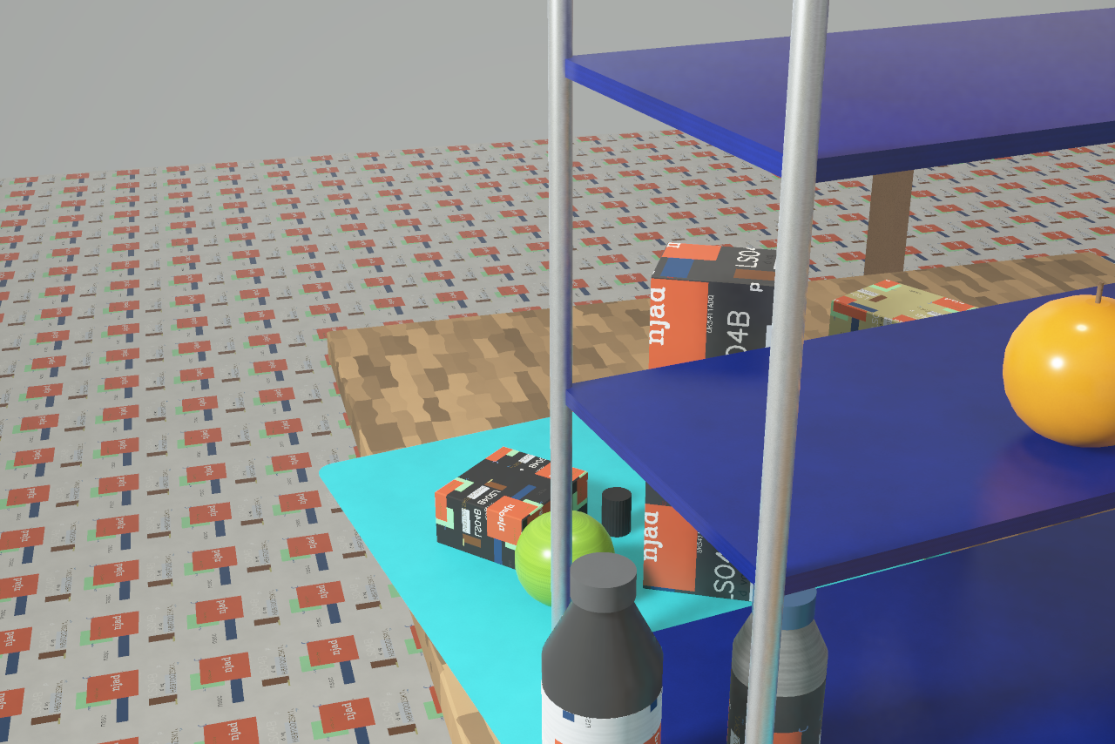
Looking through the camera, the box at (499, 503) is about 88.8 cm away.
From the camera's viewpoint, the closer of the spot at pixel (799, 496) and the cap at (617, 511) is the spot at pixel (799, 496).
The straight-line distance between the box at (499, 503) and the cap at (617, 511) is 8.4 cm.
